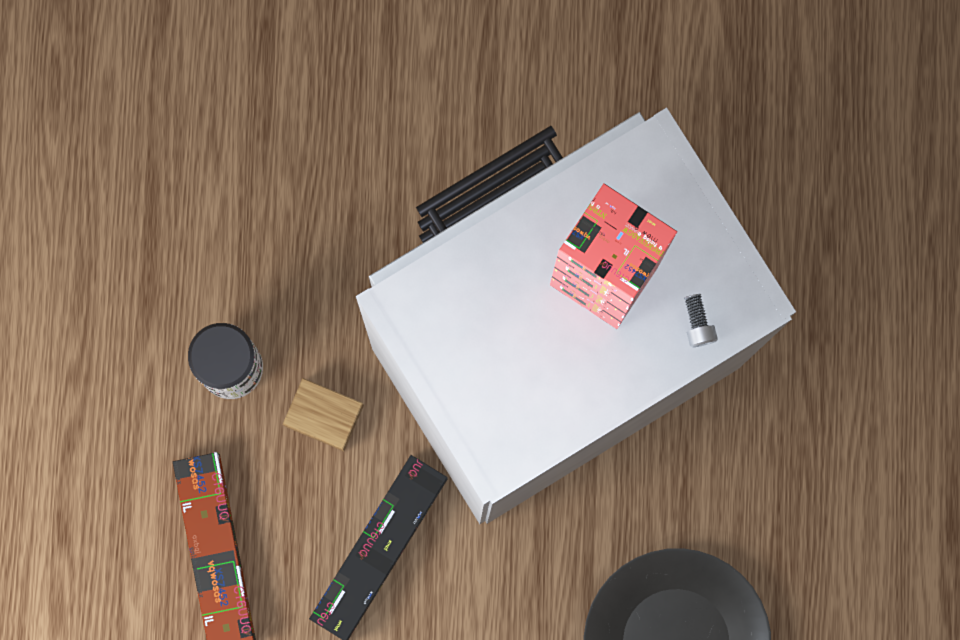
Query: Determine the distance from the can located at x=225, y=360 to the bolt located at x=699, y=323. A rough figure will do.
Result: 0.6 metres
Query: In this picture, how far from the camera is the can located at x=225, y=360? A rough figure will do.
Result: 2.6 metres
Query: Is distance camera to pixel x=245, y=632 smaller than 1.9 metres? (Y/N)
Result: N
